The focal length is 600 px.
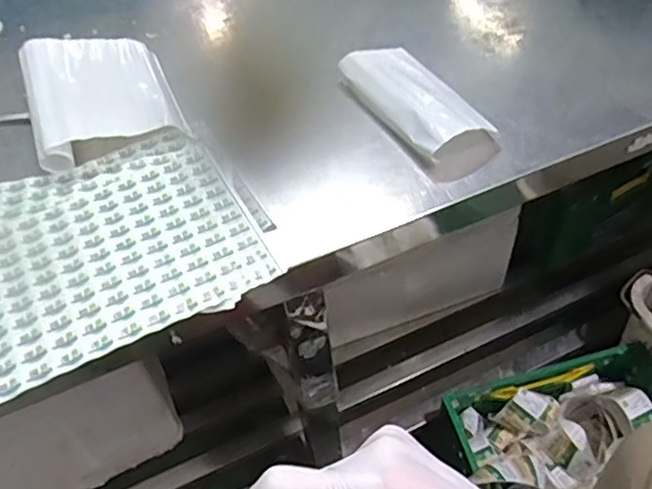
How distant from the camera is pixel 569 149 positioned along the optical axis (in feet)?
2.255

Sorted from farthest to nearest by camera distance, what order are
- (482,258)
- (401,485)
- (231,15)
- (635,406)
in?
(482,258)
(635,406)
(231,15)
(401,485)

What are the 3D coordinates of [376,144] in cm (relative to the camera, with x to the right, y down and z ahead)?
(5.9, -11.8, 70.4)

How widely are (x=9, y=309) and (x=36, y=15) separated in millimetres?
593

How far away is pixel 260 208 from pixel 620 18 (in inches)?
23.22

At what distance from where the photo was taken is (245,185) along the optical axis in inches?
26.26

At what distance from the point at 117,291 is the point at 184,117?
0.936 feet

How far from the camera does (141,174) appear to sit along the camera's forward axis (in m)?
0.687

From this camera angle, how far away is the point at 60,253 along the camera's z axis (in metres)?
0.617

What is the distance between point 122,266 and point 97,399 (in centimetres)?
43.2

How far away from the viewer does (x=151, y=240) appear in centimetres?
62.1

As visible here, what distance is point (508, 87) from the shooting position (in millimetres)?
731

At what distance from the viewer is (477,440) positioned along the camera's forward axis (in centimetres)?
107.7

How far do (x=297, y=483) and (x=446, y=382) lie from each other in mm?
1050

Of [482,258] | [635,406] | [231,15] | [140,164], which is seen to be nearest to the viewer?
[140,164]

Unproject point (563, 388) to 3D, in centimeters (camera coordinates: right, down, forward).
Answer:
(47.7, 29.0, 118.2)

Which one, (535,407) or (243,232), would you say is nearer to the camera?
(243,232)

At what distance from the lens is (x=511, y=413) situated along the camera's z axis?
1.112 metres

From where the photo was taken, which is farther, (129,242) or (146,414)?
(146,414)

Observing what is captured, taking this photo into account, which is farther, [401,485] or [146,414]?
[146,414]

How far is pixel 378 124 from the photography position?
71.8 centimetres

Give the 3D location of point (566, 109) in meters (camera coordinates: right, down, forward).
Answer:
(0.293, -0.165, 0.722)

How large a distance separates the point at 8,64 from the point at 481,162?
676 millimetres
